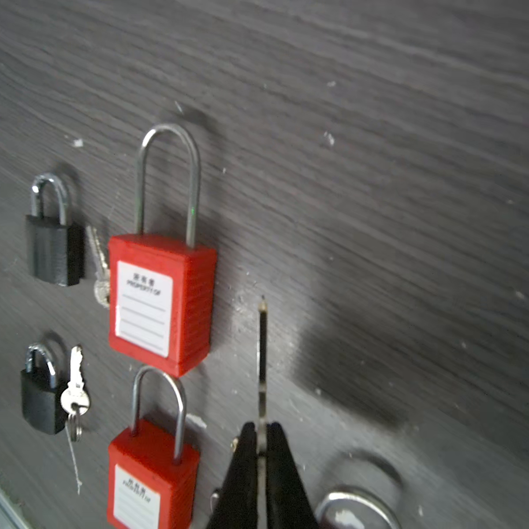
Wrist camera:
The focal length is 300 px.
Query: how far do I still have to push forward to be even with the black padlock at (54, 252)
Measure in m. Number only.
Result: 0.073
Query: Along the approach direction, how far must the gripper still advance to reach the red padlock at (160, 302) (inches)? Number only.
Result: 1.3
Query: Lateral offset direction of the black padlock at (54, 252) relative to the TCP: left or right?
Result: left
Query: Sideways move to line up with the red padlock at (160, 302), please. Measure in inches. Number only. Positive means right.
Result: -1.5
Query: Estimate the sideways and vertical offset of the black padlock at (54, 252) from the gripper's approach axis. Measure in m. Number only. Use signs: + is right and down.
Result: (-0.101, -0.027)
